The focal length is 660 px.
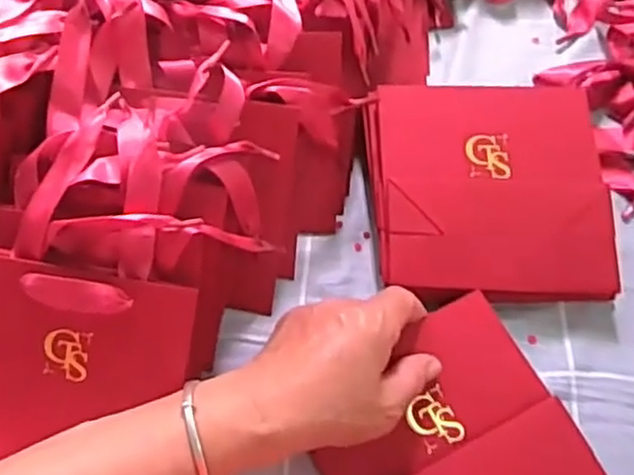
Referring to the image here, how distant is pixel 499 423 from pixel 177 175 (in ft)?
0.774

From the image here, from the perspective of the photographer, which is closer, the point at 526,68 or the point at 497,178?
the point at 497,178

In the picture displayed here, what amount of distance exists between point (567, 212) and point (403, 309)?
0.467 ft

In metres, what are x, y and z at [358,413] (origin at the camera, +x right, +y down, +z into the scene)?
(0.018, 0.089, 0.365)

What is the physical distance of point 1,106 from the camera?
1.177 ft

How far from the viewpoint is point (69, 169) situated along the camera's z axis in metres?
0.361

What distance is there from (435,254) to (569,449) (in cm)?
12.7

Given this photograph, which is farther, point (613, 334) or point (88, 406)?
point (613, 334)

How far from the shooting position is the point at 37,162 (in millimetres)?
360

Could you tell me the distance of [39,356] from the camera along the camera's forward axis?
0.371m

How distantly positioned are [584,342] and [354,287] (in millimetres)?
145

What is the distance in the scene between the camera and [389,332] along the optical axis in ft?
1.253

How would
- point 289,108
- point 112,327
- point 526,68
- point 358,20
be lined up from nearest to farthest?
1. point 112,327
2. point 289,108
3. point 358,20
4. point 526,68

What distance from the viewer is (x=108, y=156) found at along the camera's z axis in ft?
1.213

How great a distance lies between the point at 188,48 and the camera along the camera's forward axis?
1.396ft

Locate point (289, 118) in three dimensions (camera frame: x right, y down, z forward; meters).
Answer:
(-0.018, -0.076, 0.413)

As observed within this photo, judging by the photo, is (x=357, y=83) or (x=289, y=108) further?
(x=357, y=83)

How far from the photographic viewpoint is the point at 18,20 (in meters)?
0.366

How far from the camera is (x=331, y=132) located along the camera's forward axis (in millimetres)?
442

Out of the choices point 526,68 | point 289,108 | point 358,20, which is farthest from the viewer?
point 526,68

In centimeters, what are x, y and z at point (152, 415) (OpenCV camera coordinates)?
(-8.7, 9.3, 34.6)

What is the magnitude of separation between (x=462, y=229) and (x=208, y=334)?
6.92 inches

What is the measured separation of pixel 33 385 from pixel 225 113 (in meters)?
0.200
